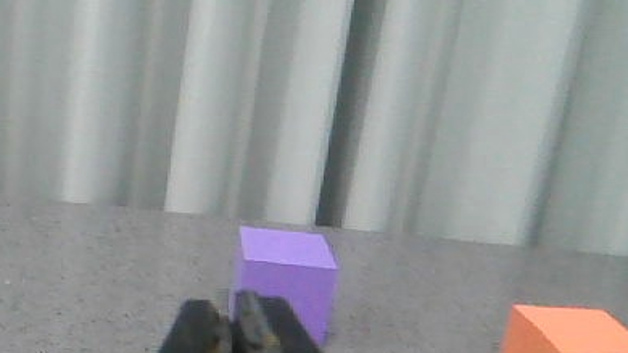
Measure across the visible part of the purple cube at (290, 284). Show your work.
Actual span ≈ 6.5 cm
Endpoints: (235, 277), (334, 291)
Span in pixels = √((334 − 235)² + (291 − 277)²) = 100 px
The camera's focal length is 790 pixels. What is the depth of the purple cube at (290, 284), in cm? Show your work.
Depth = focal length × actual span ÷ span in pixels = 790 × 6.5 ÷ 100 = 51.4 cm
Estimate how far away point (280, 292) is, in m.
0.510
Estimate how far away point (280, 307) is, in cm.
11.6
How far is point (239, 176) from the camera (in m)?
0.775
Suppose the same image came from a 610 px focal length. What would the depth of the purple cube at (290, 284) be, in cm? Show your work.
Depth = focal length × actual span ÷ span in pixels = 610 × 6.5 ÷ 100 = 39.6 cm
